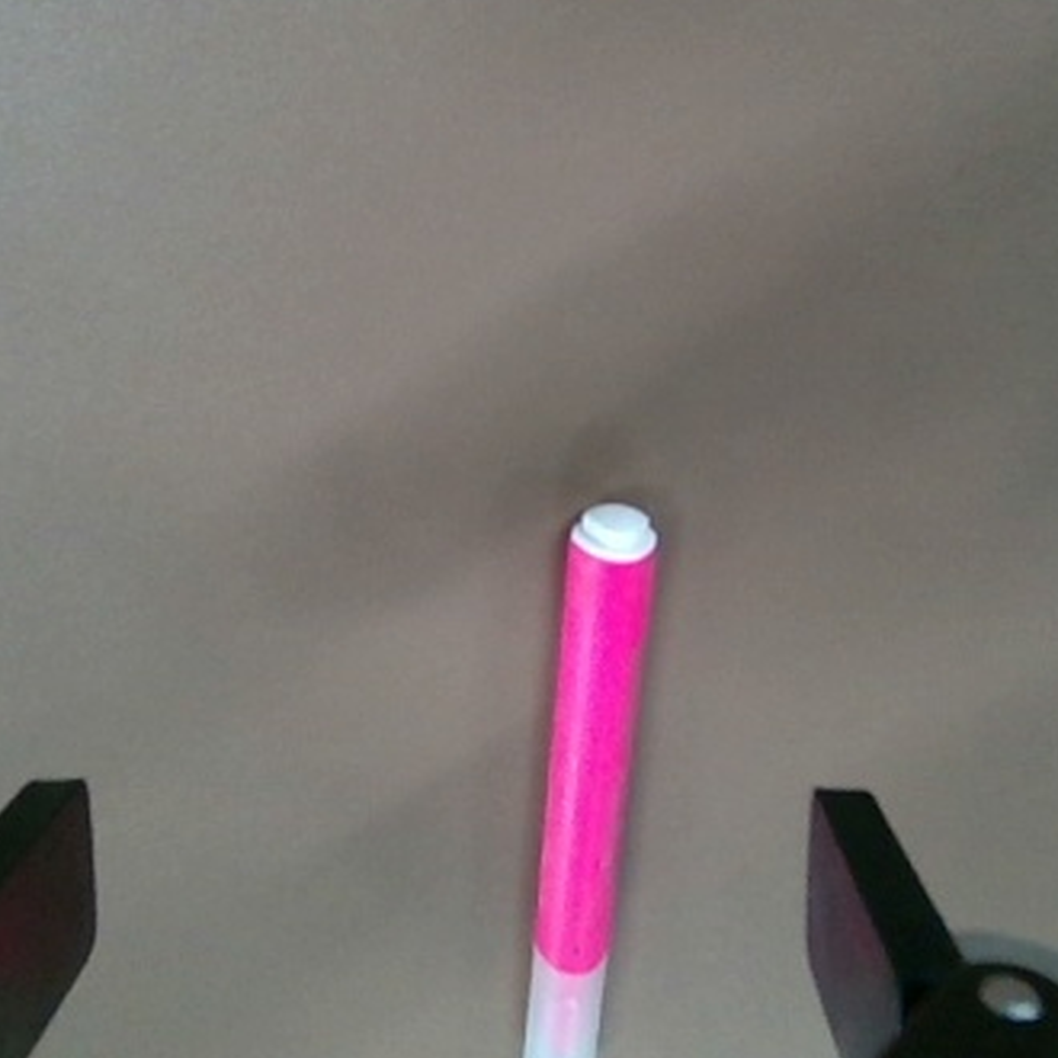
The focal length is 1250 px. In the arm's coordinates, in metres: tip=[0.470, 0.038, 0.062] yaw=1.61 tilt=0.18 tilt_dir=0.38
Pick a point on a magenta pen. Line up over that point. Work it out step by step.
Magenta pen: pixel (607, 594)
Where the gripper would land: (461, 577)
Gap right in the picture ≈ 0.026 m
Gap up in the picture ≈ 0.001 m
Picture right, in the arm's axes = (cos(yaw), sin(yaw)) = (cos(1.61), sin(1.61)) = (-0.039, 0.999)
Picture up, in the arm's axes = (-sin(yaw), cos(yaw)) = (-0.999, -0.039)
Move = gap right · picture right + gap up · picture up = 0.026 · (-0.039, 0.999) + 0.001 · (-0.999, -0.039) = (-0.002, 0.026) m
Target = tip + move = (0.470, 0.038) + (-0.002, 0.026) = (0.468, 0.064) m
Distance to move = √((-0.002)² + 0.026²) = 0.026 m
Lined up before the move (within 0.02 m)? 0.026 ≥ 0.02, so no
